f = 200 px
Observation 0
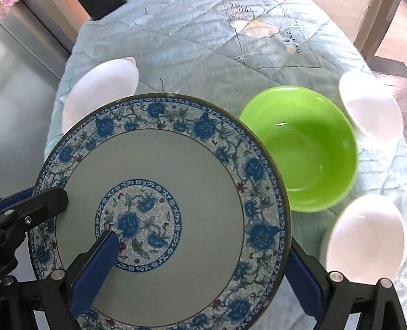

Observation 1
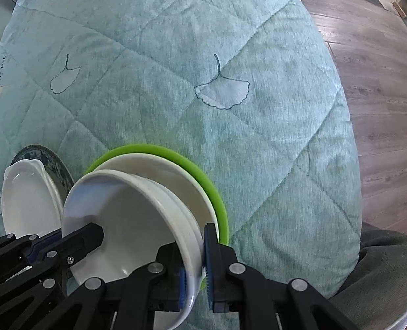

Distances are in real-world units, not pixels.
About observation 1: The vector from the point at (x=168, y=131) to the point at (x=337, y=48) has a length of 36.0 inches.
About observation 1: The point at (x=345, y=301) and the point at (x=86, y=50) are 16.8 inches apart.
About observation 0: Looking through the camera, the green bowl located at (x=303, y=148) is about 8.4 inches away.
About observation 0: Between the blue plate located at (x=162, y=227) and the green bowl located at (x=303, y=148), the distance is 7.0 inches.
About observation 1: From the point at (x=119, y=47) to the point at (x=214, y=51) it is 4.3 inches.
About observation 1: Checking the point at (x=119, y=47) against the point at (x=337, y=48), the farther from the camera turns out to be the point at (x=337, y=48).
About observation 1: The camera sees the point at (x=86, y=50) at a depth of 7.5 inches.
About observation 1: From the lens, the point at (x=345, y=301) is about 5.6 inches away.
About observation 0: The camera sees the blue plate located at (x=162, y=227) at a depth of 4.7 inches.
